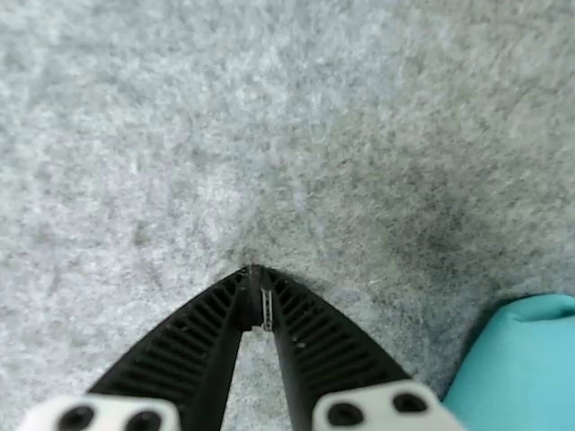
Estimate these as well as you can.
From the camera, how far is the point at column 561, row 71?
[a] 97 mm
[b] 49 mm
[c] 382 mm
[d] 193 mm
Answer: [a]
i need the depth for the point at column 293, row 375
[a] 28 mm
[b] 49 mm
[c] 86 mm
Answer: [c]
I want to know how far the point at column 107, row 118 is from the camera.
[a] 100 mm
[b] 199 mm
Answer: [a]
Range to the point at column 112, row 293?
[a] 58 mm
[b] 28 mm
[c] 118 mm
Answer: [c]
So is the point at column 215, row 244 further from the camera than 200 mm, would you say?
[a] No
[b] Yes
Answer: [a]
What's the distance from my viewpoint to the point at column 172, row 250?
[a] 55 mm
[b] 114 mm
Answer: [b]
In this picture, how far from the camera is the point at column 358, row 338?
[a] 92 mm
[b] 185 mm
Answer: [a]
